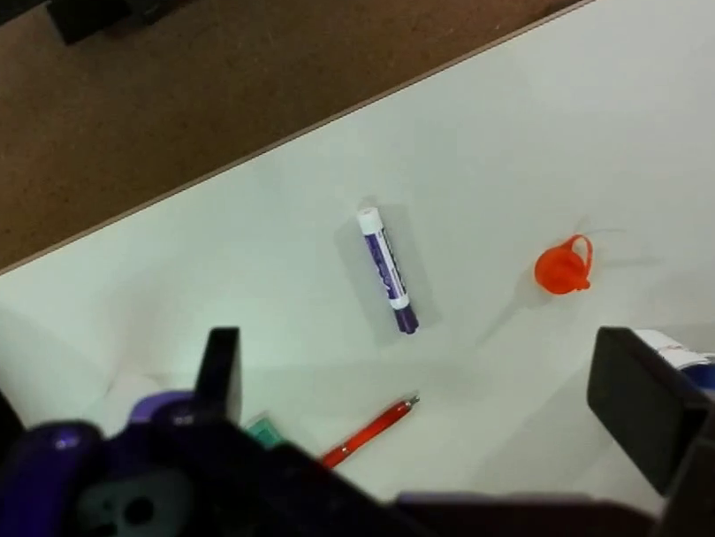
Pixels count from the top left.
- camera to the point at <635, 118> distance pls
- roughly 59 cm
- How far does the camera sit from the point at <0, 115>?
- roughly 114 cm
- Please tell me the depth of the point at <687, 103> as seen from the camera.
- roughly 60 cm
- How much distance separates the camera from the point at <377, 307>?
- roughly 59 cm
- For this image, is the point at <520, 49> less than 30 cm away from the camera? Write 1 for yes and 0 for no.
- 0
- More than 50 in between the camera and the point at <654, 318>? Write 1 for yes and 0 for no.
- 0
